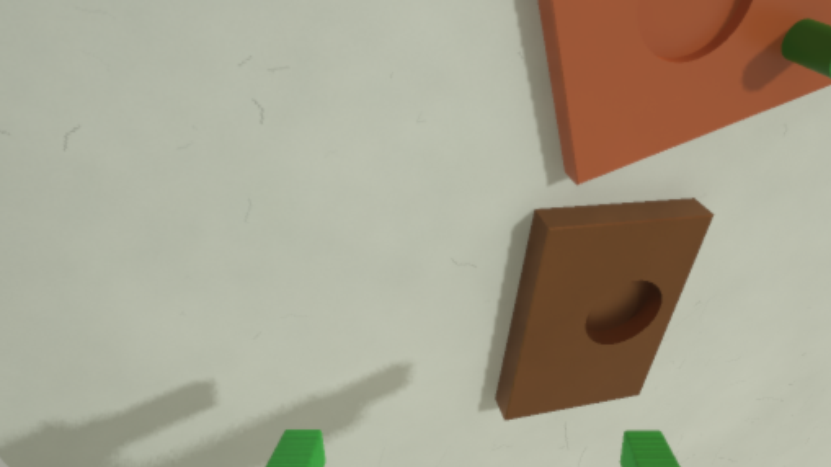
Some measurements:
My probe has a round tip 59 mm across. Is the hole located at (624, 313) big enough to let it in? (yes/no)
no
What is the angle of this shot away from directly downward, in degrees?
37 deg
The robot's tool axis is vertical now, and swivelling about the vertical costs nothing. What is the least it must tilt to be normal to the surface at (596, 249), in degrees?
0 deg
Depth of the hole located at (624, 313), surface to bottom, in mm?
7 mm
